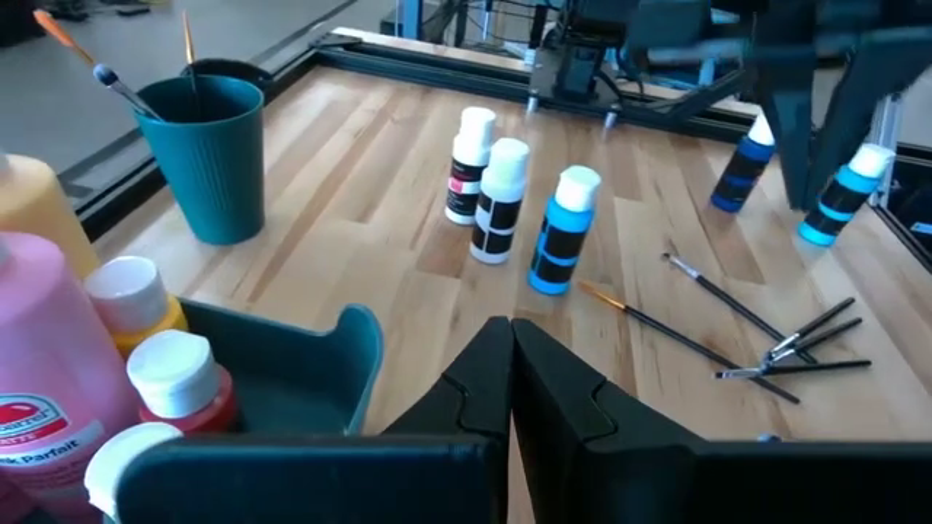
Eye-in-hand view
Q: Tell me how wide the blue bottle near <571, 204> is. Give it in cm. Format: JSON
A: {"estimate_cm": 3.0}
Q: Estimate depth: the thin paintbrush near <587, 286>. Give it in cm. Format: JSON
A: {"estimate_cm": 38.5}
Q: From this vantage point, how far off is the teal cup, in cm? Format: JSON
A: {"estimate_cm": 30.1}
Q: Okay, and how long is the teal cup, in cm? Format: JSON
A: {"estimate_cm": 12.2}
